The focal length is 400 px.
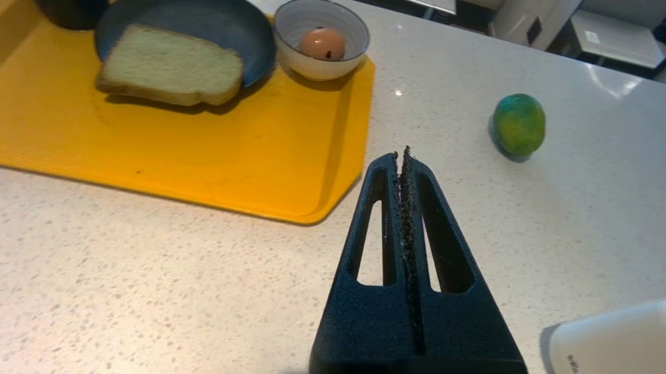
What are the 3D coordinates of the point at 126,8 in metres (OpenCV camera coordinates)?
(-0.247, -0.215, 0.490)

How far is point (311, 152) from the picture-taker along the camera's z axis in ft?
1.463

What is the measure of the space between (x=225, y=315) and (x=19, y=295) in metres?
0.160

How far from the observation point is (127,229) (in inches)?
14.50

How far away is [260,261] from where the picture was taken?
14.63 inches

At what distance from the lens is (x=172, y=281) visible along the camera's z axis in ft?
1.154

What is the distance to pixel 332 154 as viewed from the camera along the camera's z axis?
0.440 meters

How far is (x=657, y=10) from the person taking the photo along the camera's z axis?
1.813 meters

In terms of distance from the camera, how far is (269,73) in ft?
1.633

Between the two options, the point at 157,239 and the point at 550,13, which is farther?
the point at 550,13

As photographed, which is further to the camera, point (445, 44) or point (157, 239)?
point (445, 44)

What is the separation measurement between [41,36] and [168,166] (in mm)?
233

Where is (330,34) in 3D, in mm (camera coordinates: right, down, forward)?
(-3, -189, 491)

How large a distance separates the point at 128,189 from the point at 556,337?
16.73 inches

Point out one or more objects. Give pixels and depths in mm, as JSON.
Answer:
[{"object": "pale green bread", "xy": [172, 65], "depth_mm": 438}, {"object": "egg", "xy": [322, 43], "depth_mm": 487}, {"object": "lime", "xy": [519, 124], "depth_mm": 461}, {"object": "white toaster", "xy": [655, 349], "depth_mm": 256}]

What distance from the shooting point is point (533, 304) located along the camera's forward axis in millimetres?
397

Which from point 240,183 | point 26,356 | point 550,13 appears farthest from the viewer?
point 550,13

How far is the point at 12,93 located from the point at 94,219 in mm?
177
